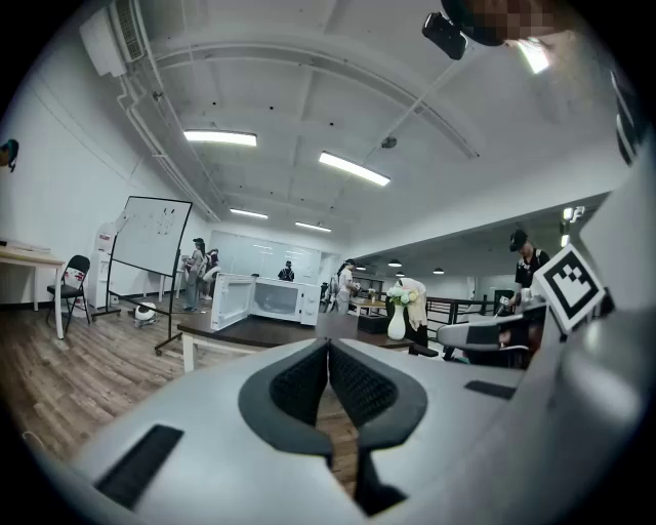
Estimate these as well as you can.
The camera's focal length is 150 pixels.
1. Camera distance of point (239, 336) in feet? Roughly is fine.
2ft
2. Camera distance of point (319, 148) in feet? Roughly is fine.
9ft
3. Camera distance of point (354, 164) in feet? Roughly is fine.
7ft
